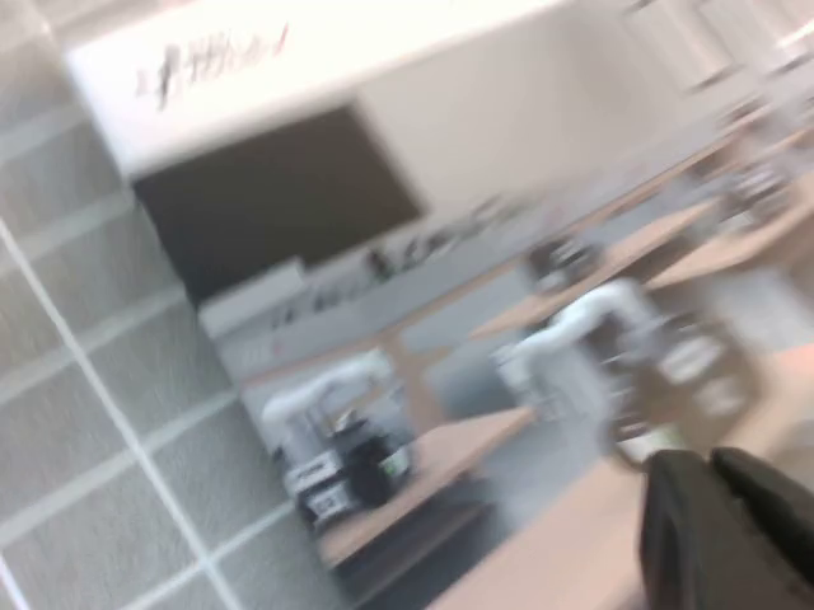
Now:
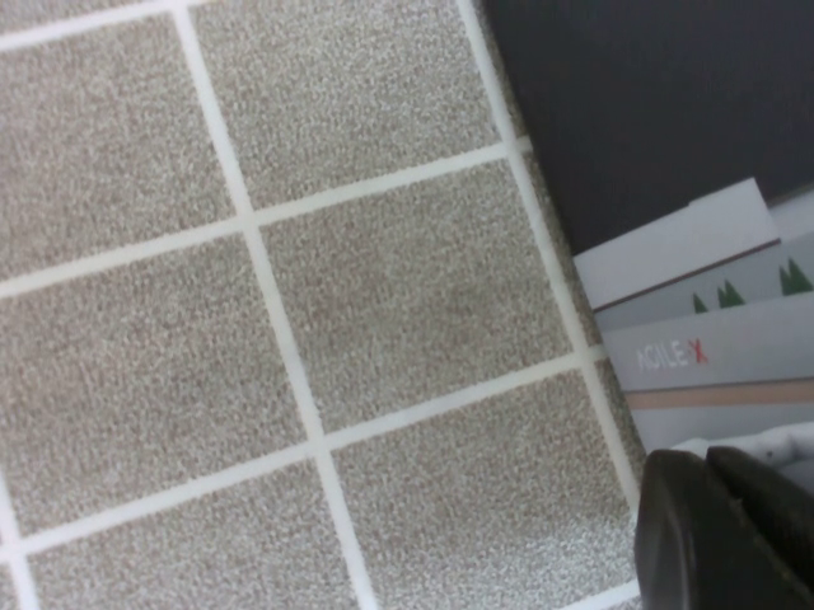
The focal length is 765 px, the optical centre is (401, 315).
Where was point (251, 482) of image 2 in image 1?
[110, 481]
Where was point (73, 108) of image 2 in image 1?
out of view
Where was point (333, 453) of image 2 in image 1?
[150, 456]
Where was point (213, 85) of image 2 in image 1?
[52, 294]
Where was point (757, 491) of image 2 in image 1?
on the gripper
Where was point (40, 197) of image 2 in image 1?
out of view
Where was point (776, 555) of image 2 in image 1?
on the gripper
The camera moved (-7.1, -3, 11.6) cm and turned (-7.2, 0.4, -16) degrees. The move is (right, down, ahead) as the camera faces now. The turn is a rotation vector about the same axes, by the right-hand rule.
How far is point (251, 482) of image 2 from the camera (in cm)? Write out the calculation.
Match in image 1: (110, 481)
Lens distortion: small
Corrected for the turn = (110, 481) rotated by (7.2, -0.4, 16) degrees = (87, 298)
Shift in y = 298 - 482 = -184 px
Pixels from centre = 298 - 315 = -17 px
Depth = (focal length * move down - pixels from centre * move ahead) / shift = (765 * (-3) - (-17) * 11.6) / (-184) = (-2295 - (-197.2)) / (-184) = -2097.8 / (-184) = 11.4 cm
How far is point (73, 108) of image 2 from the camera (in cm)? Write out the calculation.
Match in image 1: out of view, so can't triangulate
Estimated depth ~ 11.8 cm
